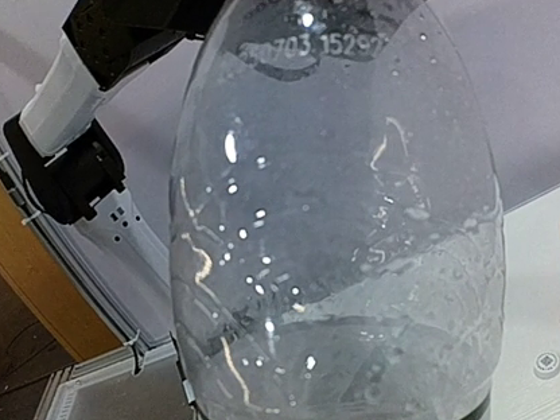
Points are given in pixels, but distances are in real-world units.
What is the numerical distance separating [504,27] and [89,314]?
173.4 cm

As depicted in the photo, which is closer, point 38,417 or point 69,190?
point 69,190

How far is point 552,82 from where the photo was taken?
67.1 centimetres

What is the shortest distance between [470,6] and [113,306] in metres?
0.80

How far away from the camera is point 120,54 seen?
260mm

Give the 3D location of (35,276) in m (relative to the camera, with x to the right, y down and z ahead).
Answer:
(-0.953, 0.259, 1.625)

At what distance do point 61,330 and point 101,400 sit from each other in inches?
42.55

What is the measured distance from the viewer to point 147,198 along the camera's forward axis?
728 mm

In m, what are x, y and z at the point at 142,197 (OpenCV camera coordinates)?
(-0.223, -0.020, 0.727)

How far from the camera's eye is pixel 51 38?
0.60m

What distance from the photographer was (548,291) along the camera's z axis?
1.674 feet

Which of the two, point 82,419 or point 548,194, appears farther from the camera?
point 82,419

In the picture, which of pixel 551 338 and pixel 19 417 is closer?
pixel 551 338

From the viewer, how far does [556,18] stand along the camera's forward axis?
619mm

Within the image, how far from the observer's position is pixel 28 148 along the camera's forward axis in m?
0.40

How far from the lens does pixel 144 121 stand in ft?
2.21

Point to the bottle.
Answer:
(339, 280)

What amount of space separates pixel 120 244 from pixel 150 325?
1.372 feet
